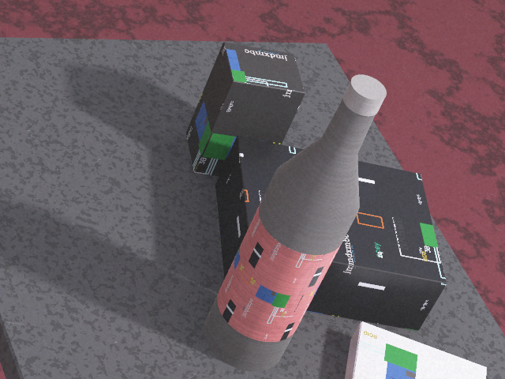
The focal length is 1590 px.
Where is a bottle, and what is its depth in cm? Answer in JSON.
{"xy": [293, 238], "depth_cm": 129.8}
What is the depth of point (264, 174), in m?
1.497
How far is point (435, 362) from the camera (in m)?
1.451
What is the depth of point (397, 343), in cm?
145.1
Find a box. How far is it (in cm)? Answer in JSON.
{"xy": [243, 103], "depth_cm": 151.8}
